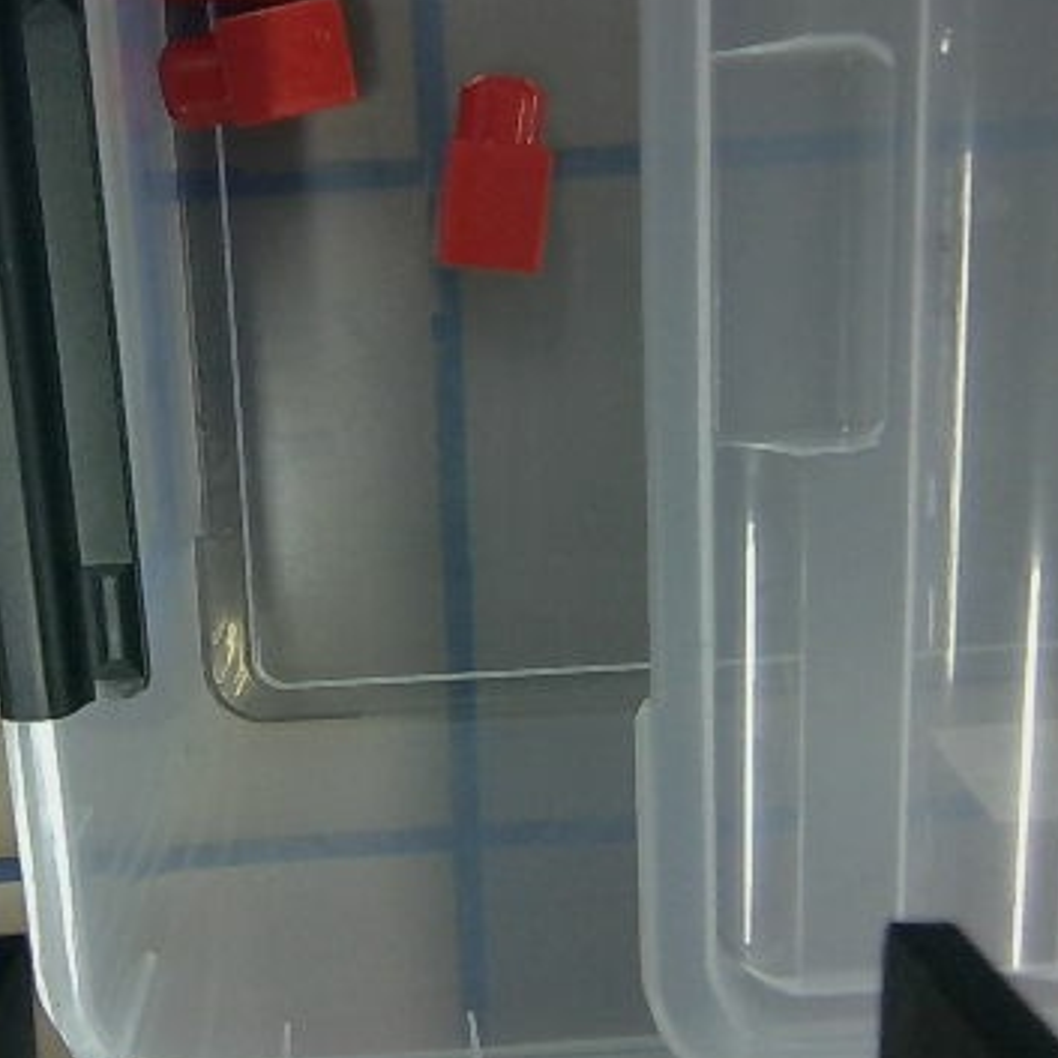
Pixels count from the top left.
max dimension of the red block at <496, 193>: 57 mm
the red block at <496, 193> grasp width: 30 mm
the red block at <496, 193> distance to camera: 409 mm
